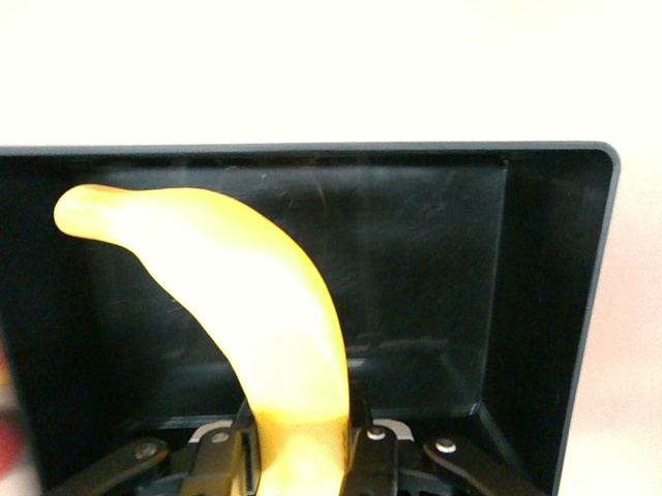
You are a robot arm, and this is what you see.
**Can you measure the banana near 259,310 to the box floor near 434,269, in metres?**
0.213 metres

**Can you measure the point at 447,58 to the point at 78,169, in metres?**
0.260 metres

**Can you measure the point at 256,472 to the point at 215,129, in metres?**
0.216 metres

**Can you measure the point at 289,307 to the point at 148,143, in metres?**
0.211 metres

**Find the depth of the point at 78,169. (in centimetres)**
27.1 centimetres

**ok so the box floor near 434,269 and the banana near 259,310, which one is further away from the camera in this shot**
the box floor

